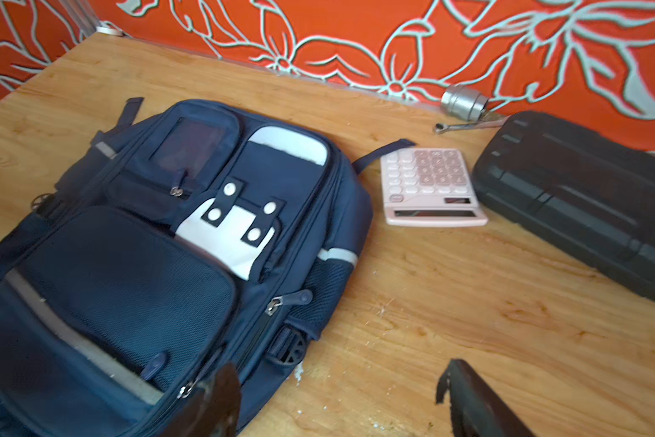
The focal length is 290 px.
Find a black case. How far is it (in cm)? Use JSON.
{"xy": [633, 215], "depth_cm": 29.8}
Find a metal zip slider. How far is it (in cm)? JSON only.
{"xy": [301, 297], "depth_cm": 28.6}
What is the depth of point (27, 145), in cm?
48.5
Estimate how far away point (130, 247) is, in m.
0.308
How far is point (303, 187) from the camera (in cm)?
34.4
